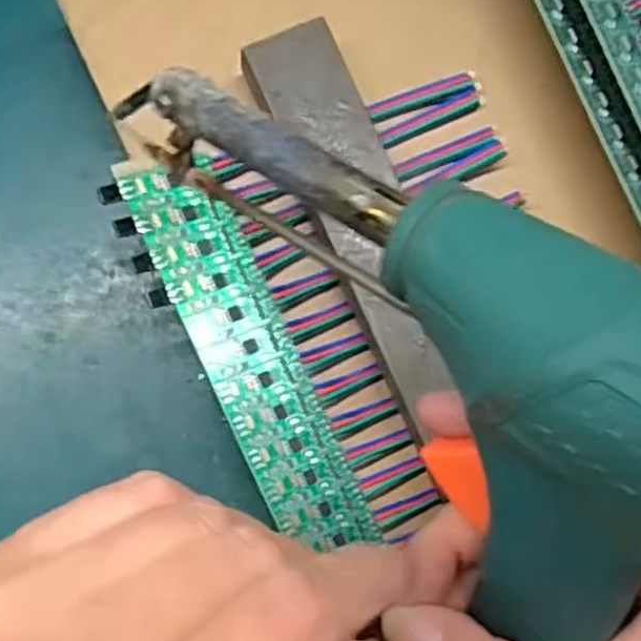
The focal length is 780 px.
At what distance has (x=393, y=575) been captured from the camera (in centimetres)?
15.9

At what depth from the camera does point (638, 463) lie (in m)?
0.128

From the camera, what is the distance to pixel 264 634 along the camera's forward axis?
13.3 centimetres

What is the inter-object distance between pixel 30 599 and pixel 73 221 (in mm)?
192

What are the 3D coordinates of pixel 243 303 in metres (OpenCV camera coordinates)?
(-0.026, -0.004, 0.270)

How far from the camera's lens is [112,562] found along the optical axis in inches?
5.98

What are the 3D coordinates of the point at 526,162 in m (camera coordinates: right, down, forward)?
(0.074, -0.055, 0.290)

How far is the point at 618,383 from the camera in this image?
0.428ft

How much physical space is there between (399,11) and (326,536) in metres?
0.186

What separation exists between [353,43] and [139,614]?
220mm

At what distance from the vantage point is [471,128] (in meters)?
0.291

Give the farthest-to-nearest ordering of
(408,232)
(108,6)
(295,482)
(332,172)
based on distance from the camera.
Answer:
(108,6) → (295,482) → (332,172) → (408,232)

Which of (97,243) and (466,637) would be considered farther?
(97,243)

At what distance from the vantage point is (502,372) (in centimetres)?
14.5

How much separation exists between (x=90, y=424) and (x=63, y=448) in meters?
0.014

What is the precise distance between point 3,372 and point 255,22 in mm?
155

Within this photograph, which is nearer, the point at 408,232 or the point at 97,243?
the point at 408,232

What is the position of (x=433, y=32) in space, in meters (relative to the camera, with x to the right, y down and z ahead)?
(0.041, -0.100, 0.296)

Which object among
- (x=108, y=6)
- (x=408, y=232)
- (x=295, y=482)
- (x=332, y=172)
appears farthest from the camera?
(x=108, y=6)

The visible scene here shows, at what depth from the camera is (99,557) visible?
154mm

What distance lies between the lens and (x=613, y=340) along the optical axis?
13.2 centimetres

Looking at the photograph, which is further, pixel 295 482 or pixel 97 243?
pixel 97 243

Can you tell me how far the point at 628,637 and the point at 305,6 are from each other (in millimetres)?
231
